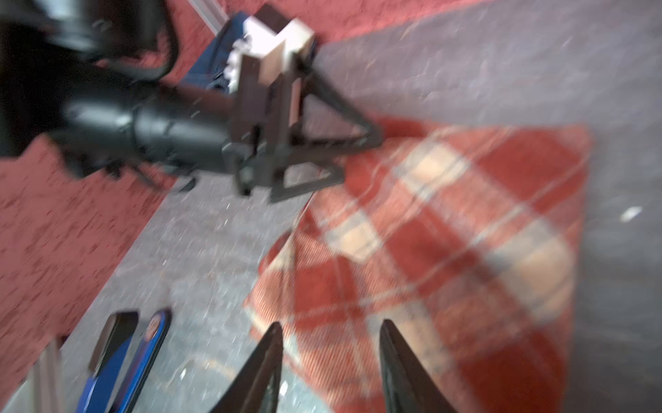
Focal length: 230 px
Operator: how far between the surface at (x=512, y=234) and the surface at (x=437, y=275)
(Unit: cm)
Robot: 5.3
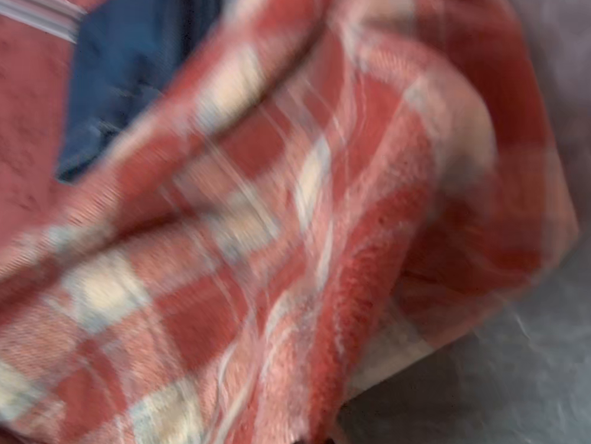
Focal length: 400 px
Operator: how far between the surface at (x=550, y=222) and the surface at (x=581, y=143)
(Unit: cm)
Robot: 3.3
